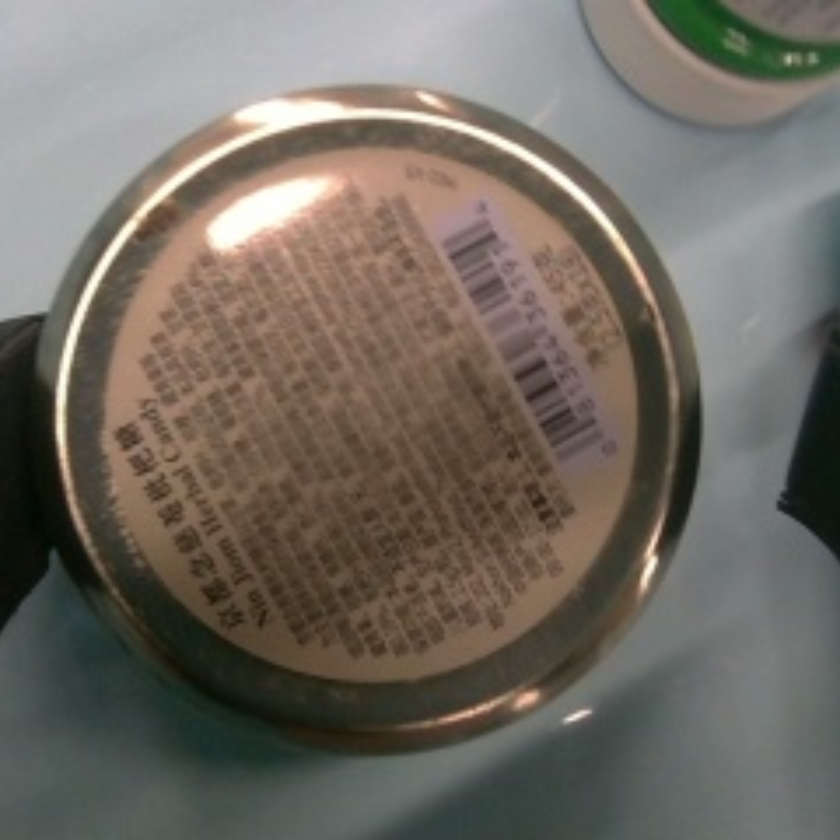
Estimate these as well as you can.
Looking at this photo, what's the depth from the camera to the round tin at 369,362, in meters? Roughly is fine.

0.08 m, roughly.

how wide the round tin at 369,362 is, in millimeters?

Maybe 68 mm.

